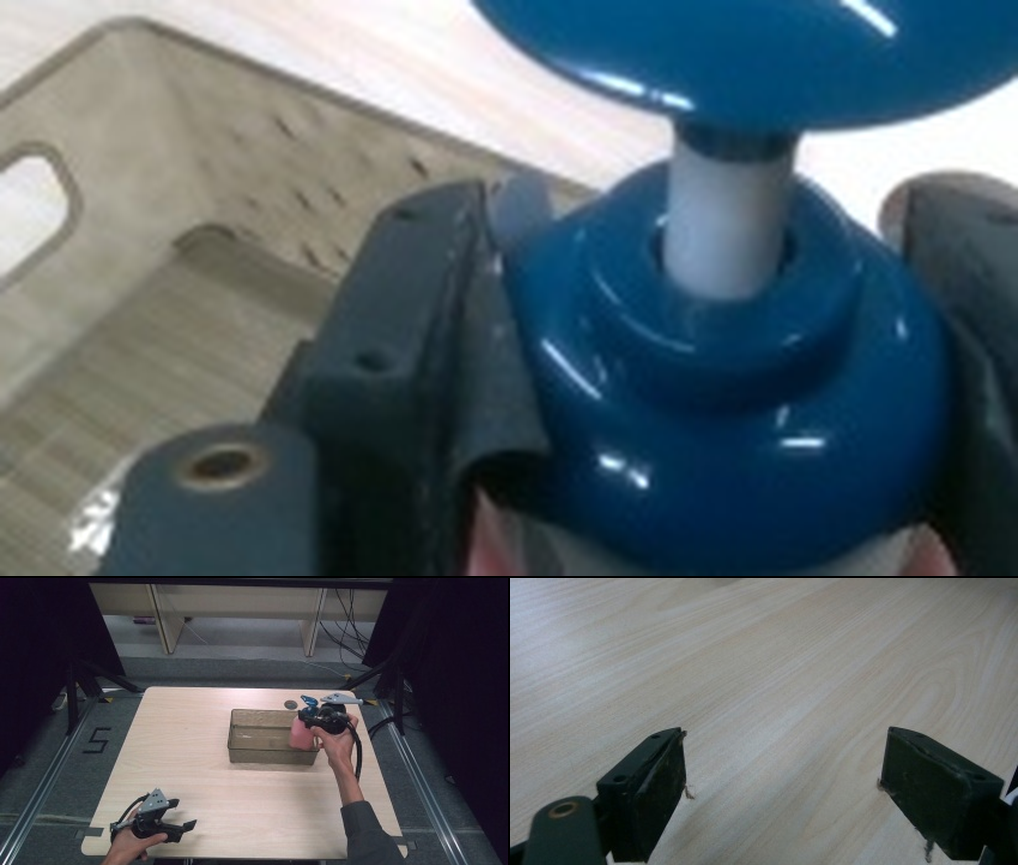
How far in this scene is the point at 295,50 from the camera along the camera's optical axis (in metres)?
0.42

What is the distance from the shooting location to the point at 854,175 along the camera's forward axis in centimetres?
34.0

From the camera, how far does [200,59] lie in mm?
290

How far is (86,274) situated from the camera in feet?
1.06

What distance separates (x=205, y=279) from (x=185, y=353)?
0.03 metres

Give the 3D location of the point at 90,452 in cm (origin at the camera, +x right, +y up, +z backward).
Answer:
(-10.7, -4.2, -30.3)

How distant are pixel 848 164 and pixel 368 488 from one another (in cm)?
30.1

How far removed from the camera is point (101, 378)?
0.32m

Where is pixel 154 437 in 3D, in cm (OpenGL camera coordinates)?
(-9.1, -3.8, -30.4)

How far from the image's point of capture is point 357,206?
29.9 centimetres

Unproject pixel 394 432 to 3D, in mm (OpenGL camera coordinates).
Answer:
(-7, -8, -68)

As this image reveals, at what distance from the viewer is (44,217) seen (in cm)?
36.7

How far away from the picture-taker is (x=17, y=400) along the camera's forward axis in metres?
0.32

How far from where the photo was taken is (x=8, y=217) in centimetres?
36.9
